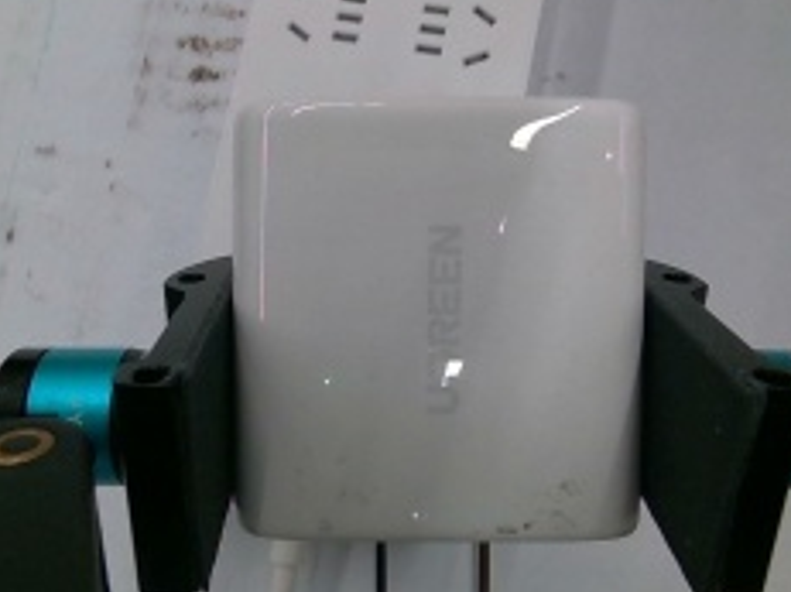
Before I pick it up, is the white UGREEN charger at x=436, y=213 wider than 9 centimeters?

No

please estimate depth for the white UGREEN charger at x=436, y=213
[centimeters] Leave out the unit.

7.5

